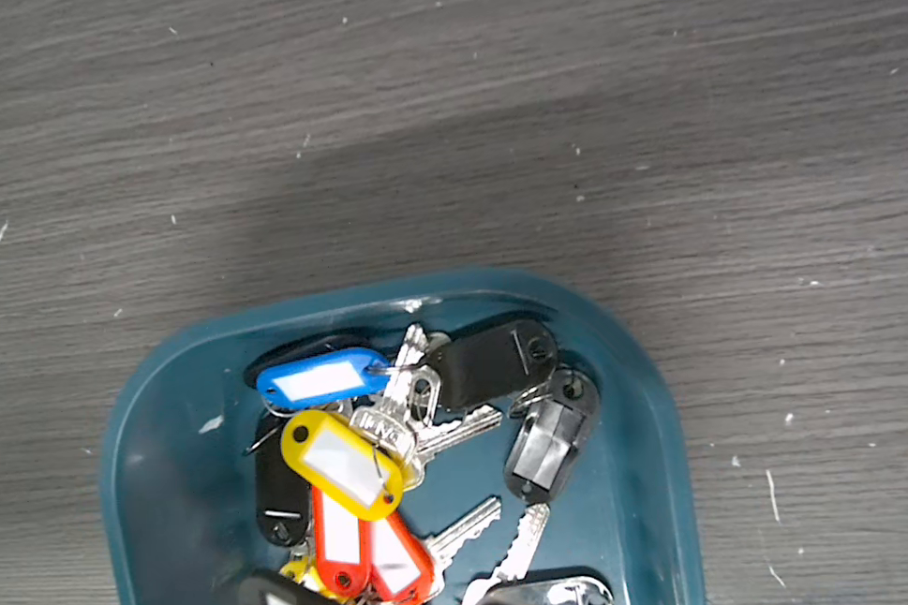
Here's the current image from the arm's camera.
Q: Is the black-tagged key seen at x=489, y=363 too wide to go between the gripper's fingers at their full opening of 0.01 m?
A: Yes
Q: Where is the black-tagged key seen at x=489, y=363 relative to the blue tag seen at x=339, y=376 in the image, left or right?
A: Right
